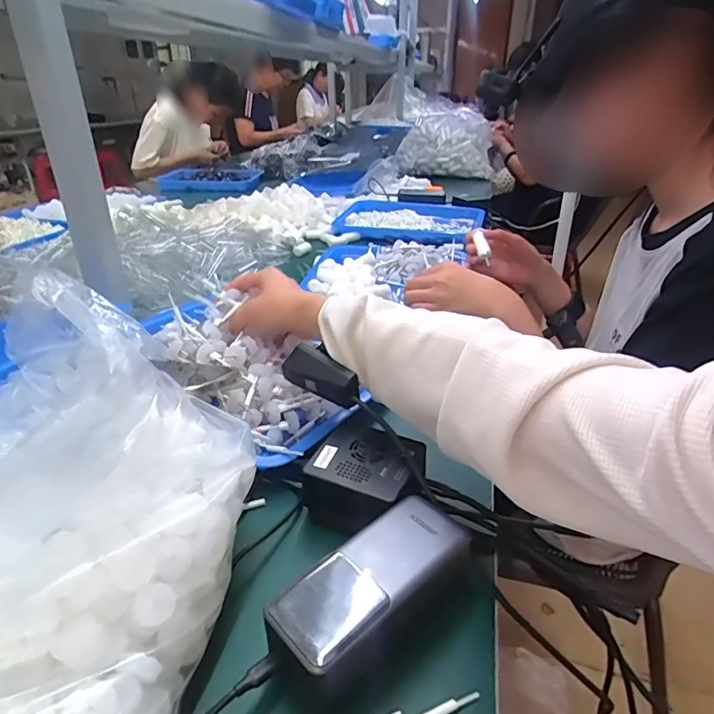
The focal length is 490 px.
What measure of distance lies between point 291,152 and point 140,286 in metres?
1.214

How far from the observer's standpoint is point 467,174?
5.873 feet

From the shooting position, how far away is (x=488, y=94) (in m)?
0.578

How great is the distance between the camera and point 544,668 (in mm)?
717

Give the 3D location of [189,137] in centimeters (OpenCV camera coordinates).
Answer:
(-67.5, -88.3, 197.8)

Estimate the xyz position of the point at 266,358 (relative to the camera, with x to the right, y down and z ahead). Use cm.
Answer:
(-9.4, 0.1, 50.8)

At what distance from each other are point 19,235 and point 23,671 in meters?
1.044

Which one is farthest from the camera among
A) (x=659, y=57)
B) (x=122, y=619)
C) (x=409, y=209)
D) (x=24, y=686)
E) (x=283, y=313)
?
(x=409, y=209)

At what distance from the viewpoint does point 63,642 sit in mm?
231

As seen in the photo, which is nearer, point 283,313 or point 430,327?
point 430,327

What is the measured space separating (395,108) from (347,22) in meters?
0.406

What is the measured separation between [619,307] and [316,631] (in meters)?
0.575

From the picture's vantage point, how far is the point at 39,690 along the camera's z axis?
0.717 ft

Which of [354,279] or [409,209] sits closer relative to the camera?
[354,279]

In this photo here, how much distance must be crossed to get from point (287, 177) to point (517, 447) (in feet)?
5.448

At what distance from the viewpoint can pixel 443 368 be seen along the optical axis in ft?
1.076

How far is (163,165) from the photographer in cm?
184.5

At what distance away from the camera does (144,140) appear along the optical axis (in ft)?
5.739

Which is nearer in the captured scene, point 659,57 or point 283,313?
point 283,313

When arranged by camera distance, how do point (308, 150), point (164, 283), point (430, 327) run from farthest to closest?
1. point (308, 150)
2. point (164, 283)
3. point (430, 327)

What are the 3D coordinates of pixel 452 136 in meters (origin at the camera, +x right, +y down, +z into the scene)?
(0.348, -0.799, 1.783)

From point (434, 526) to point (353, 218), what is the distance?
943 millimetres

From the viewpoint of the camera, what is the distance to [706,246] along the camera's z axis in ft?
1.574
